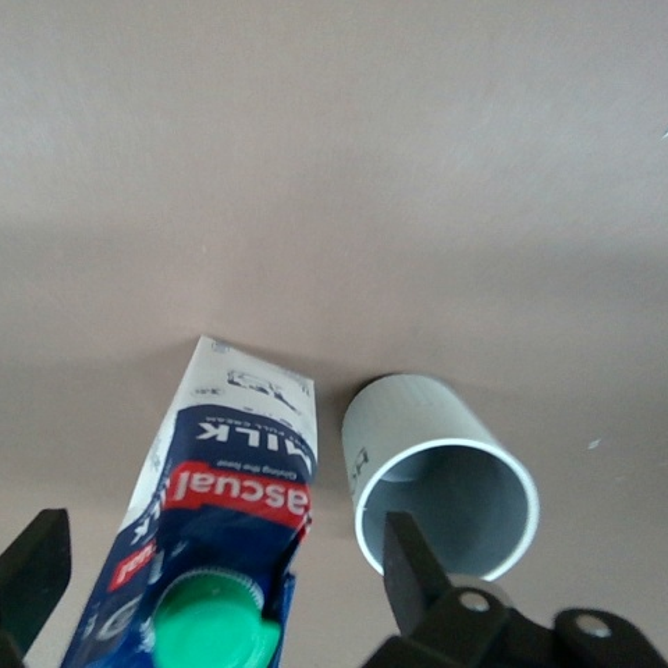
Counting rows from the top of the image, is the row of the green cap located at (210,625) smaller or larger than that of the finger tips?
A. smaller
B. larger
B. larger
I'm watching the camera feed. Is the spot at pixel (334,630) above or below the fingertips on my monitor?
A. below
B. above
A. below
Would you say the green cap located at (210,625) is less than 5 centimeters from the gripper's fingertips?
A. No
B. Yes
B. Yes
